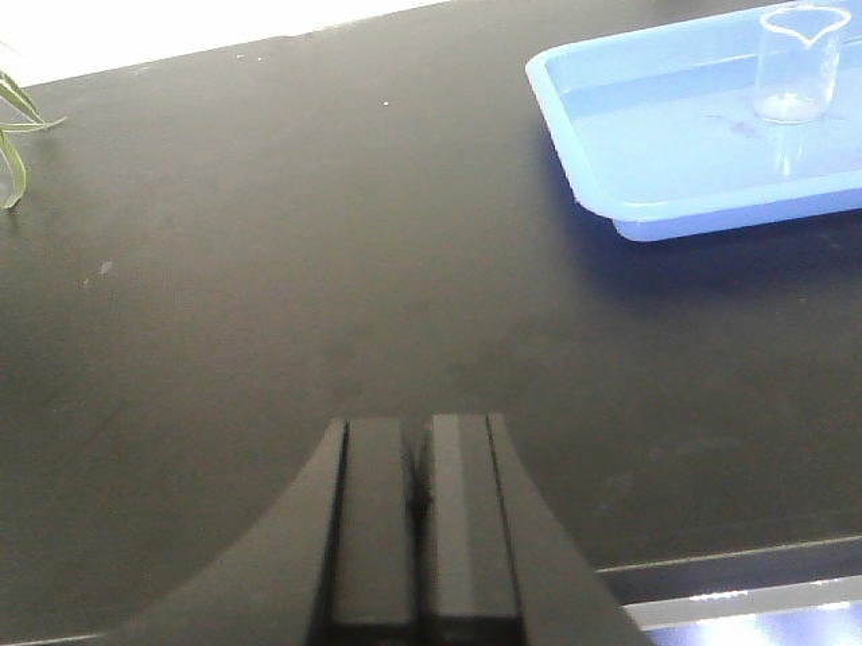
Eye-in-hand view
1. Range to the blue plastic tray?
44.5 cm
